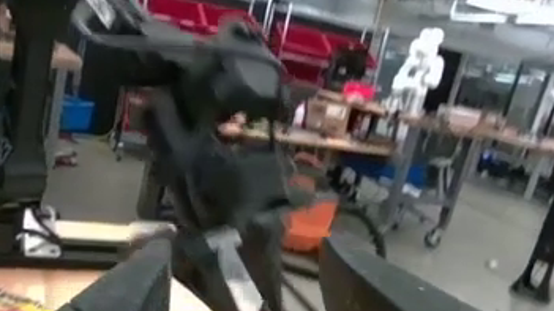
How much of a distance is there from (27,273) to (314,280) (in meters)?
2.345

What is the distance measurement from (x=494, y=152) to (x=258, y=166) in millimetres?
6608

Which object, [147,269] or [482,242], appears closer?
[147,269]

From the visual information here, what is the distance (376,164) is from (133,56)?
358.5cm

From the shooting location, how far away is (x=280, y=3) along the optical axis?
15.998 feet

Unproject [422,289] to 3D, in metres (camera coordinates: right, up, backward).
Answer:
(0.022, -0.021, -0.082)

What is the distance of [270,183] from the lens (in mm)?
397

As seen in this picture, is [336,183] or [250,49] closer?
[250,49]

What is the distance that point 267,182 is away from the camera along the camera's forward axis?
396 millimetres

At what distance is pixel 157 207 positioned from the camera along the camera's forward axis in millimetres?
2977

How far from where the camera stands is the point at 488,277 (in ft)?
11.809

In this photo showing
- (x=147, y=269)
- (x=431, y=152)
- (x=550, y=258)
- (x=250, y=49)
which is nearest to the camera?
(x=147, y=269)

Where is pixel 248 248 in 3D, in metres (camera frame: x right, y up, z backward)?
(-0.024, -0.076, -0.419)

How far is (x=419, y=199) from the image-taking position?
386.4 centimetres

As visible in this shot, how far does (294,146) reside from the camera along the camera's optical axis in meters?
3.424

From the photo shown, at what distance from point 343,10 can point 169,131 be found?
17.193 ft

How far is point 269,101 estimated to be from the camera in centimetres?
38.6

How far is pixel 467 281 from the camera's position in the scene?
3440 mm

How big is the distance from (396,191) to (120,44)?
3.494 metres

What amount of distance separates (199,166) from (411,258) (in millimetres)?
3409

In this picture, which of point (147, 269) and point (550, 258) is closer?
point (147, 269)

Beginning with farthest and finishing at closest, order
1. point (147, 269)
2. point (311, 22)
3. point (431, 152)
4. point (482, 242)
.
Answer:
point (311, 22)
point (482, 242)
point (431, 152)
point (147, 269)

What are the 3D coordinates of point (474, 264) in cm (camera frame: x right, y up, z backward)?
(134.1, -75.8, -377.4)
